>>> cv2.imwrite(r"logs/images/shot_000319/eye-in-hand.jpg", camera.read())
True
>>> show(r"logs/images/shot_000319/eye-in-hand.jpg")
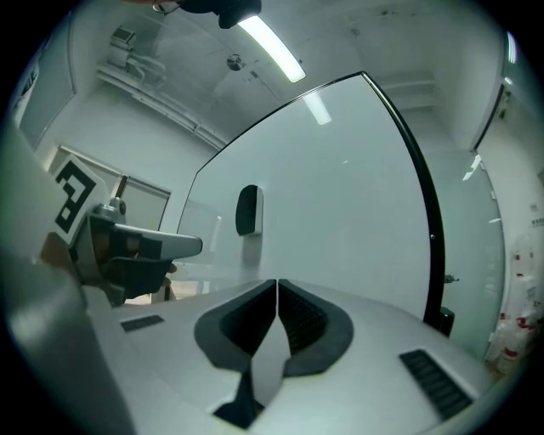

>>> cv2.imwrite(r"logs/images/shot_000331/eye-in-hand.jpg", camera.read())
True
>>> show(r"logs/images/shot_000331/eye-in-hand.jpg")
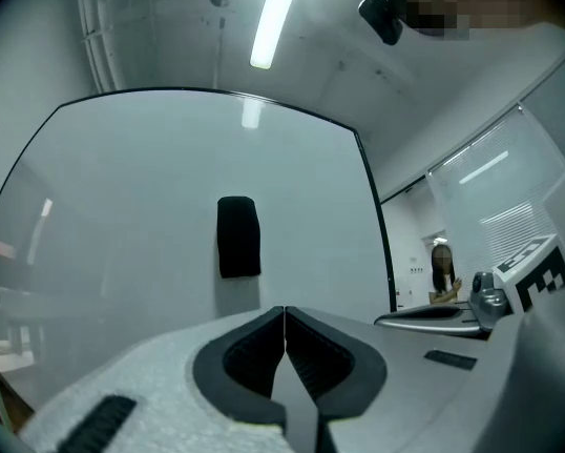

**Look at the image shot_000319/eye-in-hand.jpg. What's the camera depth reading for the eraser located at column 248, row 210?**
25.9 cm

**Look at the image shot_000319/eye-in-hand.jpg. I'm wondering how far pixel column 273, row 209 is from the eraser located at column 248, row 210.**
5.1 cm

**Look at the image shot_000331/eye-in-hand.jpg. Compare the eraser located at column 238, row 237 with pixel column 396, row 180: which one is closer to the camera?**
The eraser located at column 238, row 237

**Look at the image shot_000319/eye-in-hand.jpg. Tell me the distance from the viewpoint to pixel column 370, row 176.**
16.0 cm

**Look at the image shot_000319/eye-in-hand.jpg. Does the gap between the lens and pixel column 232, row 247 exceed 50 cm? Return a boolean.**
False

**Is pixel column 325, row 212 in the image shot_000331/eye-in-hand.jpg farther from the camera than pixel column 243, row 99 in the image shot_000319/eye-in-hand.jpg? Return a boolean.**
False

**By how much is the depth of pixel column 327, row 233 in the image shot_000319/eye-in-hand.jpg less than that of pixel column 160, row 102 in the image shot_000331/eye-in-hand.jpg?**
10.5 cm

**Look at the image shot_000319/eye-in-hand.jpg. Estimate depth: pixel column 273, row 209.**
26.4 cm

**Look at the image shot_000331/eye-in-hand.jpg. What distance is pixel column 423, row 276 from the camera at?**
226.7 cm

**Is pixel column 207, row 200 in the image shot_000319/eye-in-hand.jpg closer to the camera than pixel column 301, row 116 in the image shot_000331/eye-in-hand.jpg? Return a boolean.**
False

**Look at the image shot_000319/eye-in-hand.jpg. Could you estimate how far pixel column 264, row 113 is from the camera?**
196.3 cm

